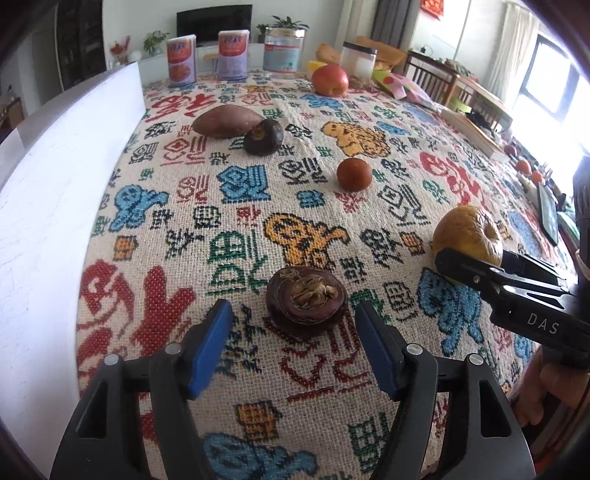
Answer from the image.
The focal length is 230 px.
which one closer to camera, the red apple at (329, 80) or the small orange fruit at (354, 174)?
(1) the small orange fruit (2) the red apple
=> 1
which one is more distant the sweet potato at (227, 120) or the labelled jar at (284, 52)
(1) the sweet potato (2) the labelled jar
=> 2
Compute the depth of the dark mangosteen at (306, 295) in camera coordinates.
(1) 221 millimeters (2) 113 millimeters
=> 2
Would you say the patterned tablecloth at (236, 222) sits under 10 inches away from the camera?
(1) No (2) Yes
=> 2
